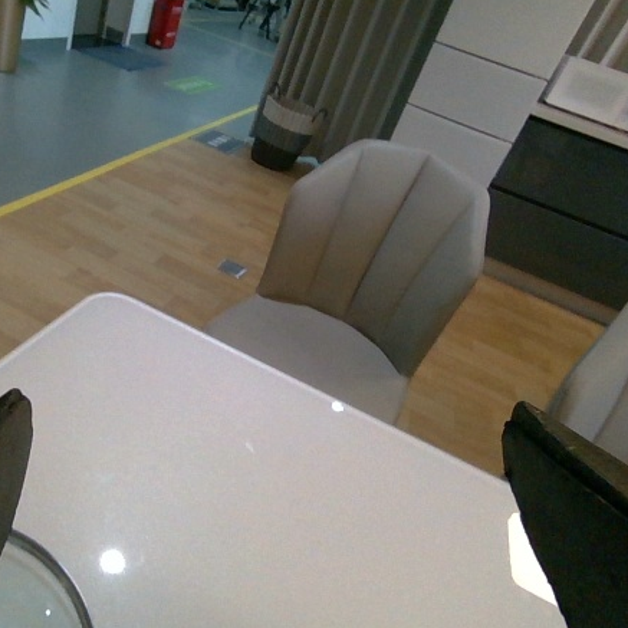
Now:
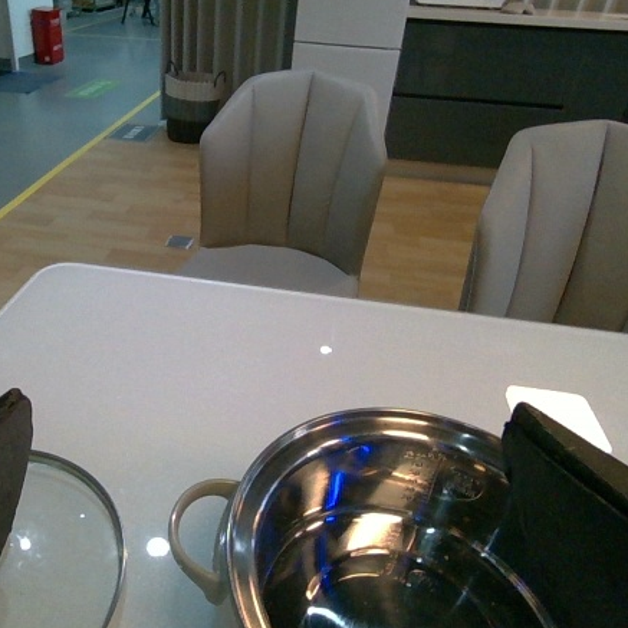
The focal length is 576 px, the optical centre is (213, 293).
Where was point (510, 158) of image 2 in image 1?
[625, 319]
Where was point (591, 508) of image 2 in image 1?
on the gripper
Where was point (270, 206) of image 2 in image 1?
[340, 275]
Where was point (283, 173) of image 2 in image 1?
[365, 247]
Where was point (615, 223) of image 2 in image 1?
out of view
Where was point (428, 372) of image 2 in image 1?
[482, 566]
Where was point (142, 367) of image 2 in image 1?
[171, 456]
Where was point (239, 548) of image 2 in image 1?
out of view
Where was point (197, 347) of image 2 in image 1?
[235, 448]
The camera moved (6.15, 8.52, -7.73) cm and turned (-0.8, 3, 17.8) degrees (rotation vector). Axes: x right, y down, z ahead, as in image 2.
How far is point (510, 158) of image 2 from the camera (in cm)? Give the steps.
In image 1: (625, 319)
Lens distortion: small
Corrected for the turn = (625, 319) rotated by (0.8, -3, -17.8) degrees = (569, 192)
Shift in x = 569 − 510 = 59 px
Pixels from centre = 569 − 213 = 356 px
Depth = (focal length × move right − pixels from centre × move ahead) ÷ shift = (576 × 6.15 − 356 × (-7.73)) ÷ 59 = (3542.4 − (-2751.88)) ÷ 59 = 6294.28 ÷ 59 = 106.7 cm
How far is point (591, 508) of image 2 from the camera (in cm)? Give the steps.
In image 1: it moves with the camera, so can't triangulate
Depth ≈ 8.0 cm
